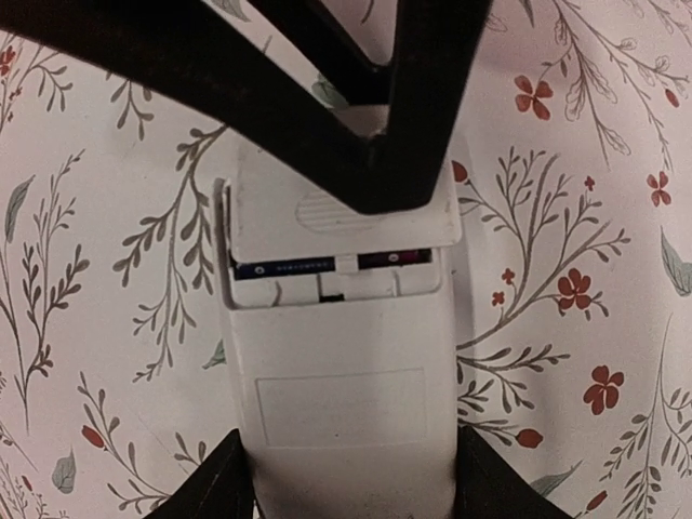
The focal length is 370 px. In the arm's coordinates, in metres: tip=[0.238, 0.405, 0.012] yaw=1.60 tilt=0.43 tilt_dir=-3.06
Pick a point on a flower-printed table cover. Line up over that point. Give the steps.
Flower-printed table cover: pixel (570, 148)
Spot straight below the gripper: (352, 447)
Error right in the picture ≈ 0.066 m
Error up in the picture ≈ 0.083 m
Picture right, in the arm's axes = (cos(yaw), sin(yaw)) = (cos(1.60), sin(1.60)) = (-0.029, 1.000)
Picture up, in the arm's axes = (-sin(yaw), cos(yaw)) = (-1.000, -0.029)
Move = error right * picture right + error up * picture up = 0.066 * (-0.029, 1.000) + 0.083 * (-1.000, -0.029) = (-0.085, 0.064) m
Target = tip + move = (0.238, 0.405) + (-0.085, 0.064) = (0.153, 0.469) m
Distance to move = sqrt((-0.085)^2 + 0.064^2) = 0.106 m
Lined up before the move (within 0.02 m)? 0.106 >= 0.02, so no
